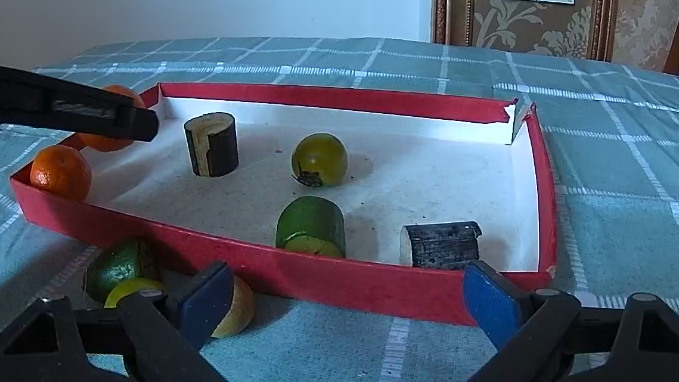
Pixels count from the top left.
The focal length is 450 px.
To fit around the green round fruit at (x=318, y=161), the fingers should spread 3.4 cm.
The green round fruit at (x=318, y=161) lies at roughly 26.2 cm from the camera.
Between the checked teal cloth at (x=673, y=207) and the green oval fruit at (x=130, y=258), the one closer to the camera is the green oval fruit.
